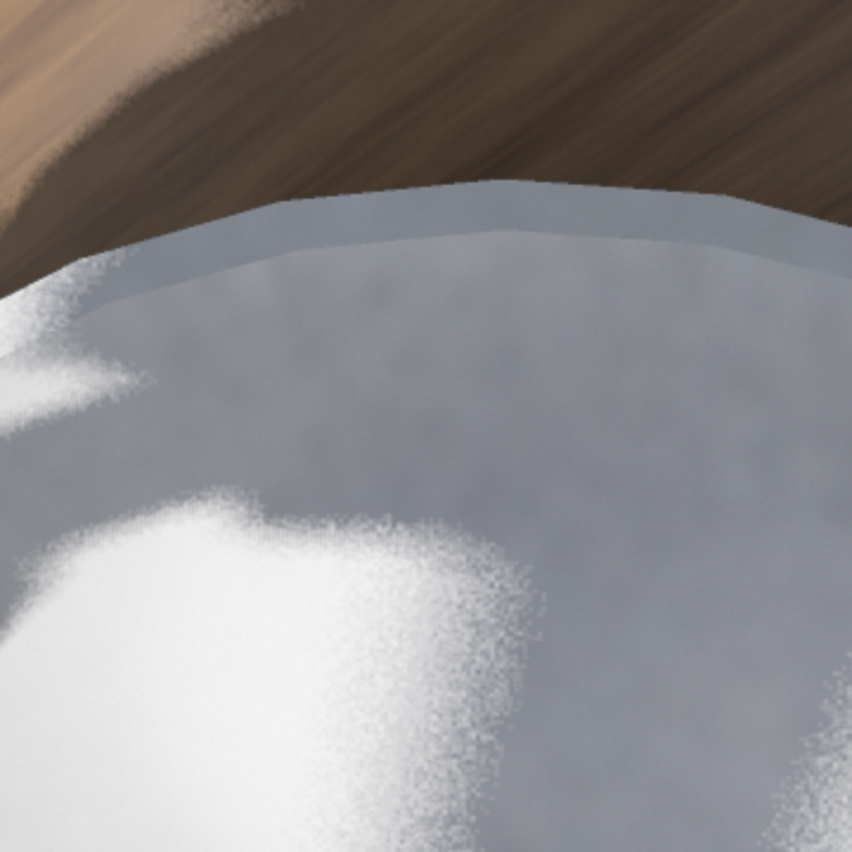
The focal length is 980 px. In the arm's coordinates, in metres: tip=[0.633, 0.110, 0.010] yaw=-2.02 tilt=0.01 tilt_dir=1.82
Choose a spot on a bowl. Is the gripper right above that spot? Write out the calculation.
Bowl: at (519, 547)
Where the gripper would land: (416, 594)
Gap right in the picture ≈ 0.012 m
Gap up in the picture ≈ 0.007 m
Picture right, in the arm's axes = (cos(yaw), sin(yaw)) = (cos(-2.02), sin(-2.02)) = (-0.434, -0.901)
Picture up, in the arm's axes = (-sin(yaw), cos(yaw)) = (0.901, -0.434)
Move = gap right · picture right + gap up · picture up = 0.012 · (-0.434, -0.901) + 0.007 · (0.901, -0.434) = (0.001, -0.014) m
New position = tip + move = (0.633, 0.110) + (0.001, -0.014) = (0.634, 0.096) m
Length of the move = √(0.001² + (-0.014)²) = 0.014 m
Lined up (within 0.02 m)? 0.014 < 0.02, so yes
